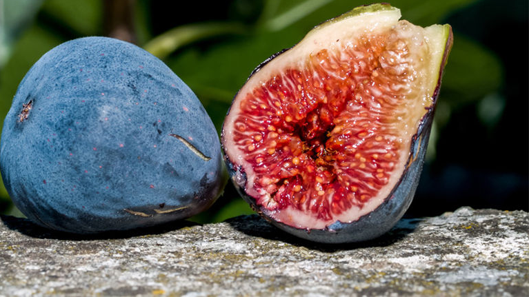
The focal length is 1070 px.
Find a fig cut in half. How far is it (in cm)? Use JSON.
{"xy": [338, 126], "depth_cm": 23.6}
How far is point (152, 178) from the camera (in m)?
0.211
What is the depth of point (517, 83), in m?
0.391
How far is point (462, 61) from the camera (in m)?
0.337
